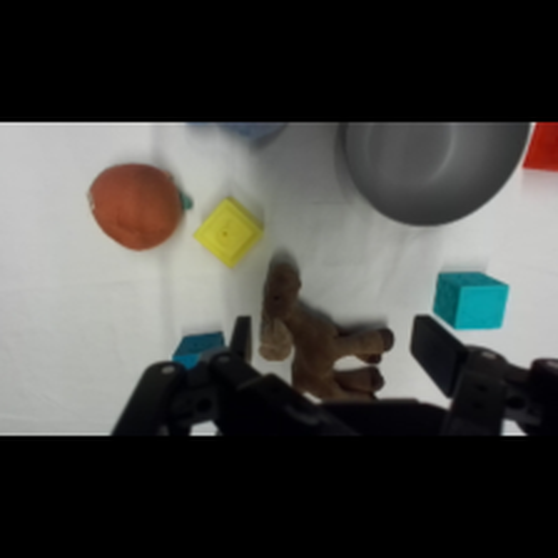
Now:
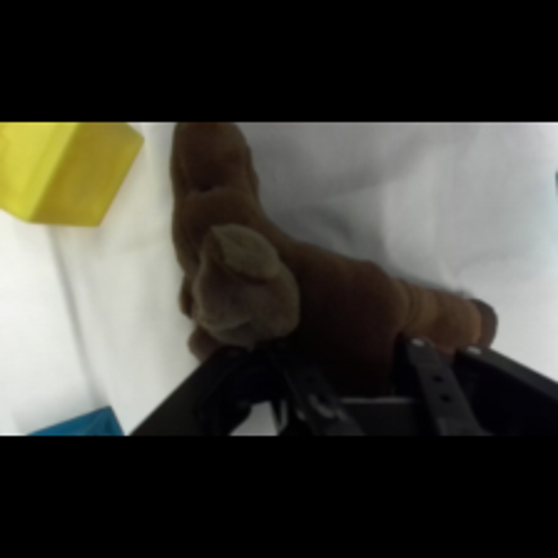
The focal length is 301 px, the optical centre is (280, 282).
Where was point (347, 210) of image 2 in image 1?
[343, 271]
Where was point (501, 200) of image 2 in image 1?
[409, 279]
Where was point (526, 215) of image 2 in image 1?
[418, 287]
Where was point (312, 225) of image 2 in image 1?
[327, 274]
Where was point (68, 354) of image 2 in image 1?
[212, 305]
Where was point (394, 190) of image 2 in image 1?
[364, 266]
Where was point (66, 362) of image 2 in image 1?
[210, 308]
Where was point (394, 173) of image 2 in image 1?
[366, 260]
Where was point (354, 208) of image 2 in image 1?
[346, 270]
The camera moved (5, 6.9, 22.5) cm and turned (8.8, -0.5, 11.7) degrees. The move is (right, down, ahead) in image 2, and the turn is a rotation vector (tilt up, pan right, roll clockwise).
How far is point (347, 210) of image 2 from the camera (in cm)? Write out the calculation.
Match in image 1: (343, 271)
Lens distortion: small
Without the rotation = (343, 271) rotated by (-8.8, 0.5, -11.7) degrees = (347, 304)
Parallax in y = 304 - 210 = 94 px
Pixels from centre = 304 - 282 = 22 px
Depth = (focal length * move down - pixels from centre * move ahead) / parallax = (301 * 6.9 - 22 * 22.5) / 94 = (2076.9 - 495) / 94 = 1581.9 / 94 = 16.8 cm
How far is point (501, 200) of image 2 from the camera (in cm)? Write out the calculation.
Match in image 1: (409, 279)
Lens distortion: small
Without the rotation = (409, 279) rotated by (-8.8, 0.5, -11.7) degrees = (414, 299)
Parallax in y = 299 - 200 = 99 px
Pixels from centre = 299 - 282 = 17 px
Depth = (focal length * move down - pixels from centre * move ahead) / parallax = (301 * 6.9 - 17 * 22.5) / 99 = (2076.9 - 382.5) / 99 = 1694.4 / 99 = 17.1 cm
